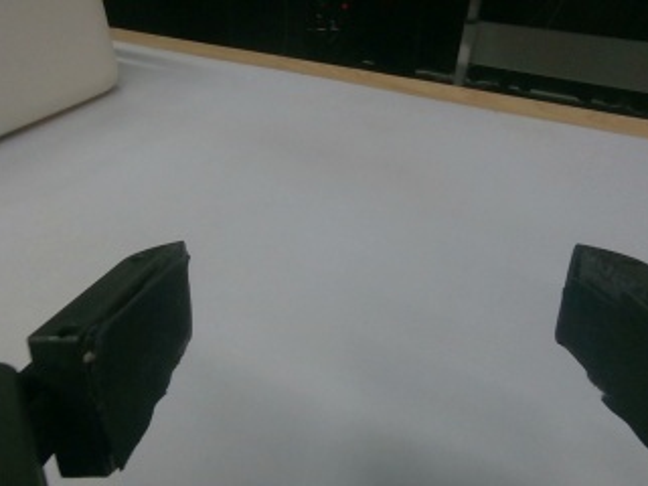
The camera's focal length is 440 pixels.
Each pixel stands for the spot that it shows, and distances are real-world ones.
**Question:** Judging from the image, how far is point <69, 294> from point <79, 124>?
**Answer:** Approximately 0.209 meters.

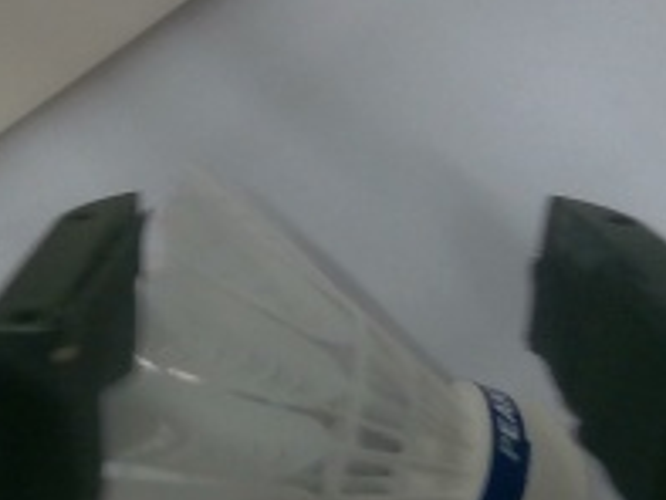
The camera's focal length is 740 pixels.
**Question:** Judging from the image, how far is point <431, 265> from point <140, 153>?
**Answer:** Approximately 0.065 meters.

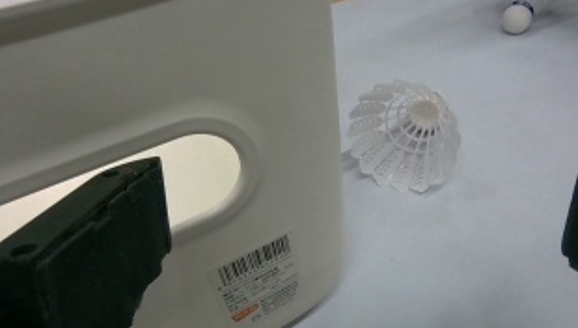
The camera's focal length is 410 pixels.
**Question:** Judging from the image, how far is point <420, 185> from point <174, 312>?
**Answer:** Approximately 0.155 meters.

